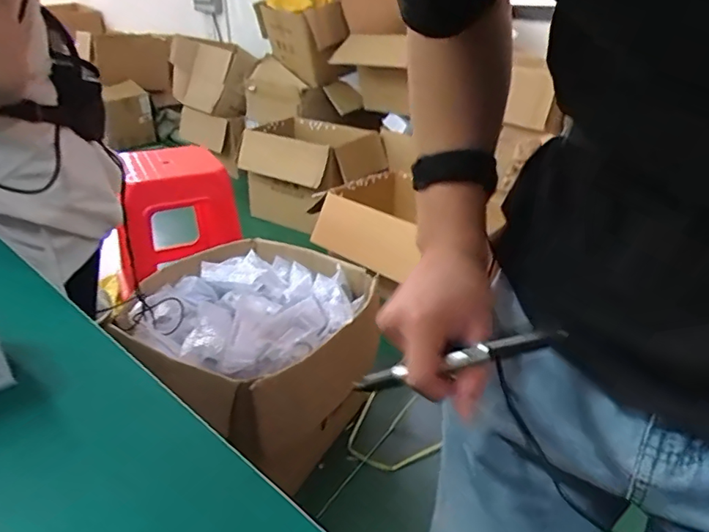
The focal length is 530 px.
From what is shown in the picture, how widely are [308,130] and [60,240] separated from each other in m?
1.818

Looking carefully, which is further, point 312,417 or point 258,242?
point 258,242

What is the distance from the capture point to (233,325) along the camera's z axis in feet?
3.453

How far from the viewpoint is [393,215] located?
79.76 inches

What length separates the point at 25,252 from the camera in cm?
77.5

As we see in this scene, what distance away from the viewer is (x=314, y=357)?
980mm

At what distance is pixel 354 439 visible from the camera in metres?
1.325

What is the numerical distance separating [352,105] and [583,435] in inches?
90.27

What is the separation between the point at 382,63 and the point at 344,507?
5.825 feet

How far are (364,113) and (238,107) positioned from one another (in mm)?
695

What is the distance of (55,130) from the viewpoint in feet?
2.410

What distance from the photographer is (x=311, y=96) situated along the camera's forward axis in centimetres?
257.6

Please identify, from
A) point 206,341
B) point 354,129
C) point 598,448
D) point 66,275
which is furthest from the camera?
point 354,129

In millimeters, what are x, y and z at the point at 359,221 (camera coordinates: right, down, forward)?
(18, -164, 1954)

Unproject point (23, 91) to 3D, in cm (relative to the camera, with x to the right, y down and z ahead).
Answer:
(-44.4, -23.3, 71.0)

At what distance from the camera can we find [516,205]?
1.477 ft

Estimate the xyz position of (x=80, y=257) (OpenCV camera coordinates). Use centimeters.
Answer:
(-43.5, -1.3, 83.8)

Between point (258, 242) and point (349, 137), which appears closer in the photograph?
point (258, 242)

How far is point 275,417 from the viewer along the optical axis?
939 millimetres

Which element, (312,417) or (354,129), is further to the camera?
(354,129)

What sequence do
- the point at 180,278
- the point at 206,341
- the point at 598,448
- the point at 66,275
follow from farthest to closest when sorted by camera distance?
the point at 180,278 → the point at 206,341 → the point at 66,275 → the point at 598,448

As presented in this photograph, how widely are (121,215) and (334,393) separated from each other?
528 millimetres

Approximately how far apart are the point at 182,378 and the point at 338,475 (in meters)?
0.495
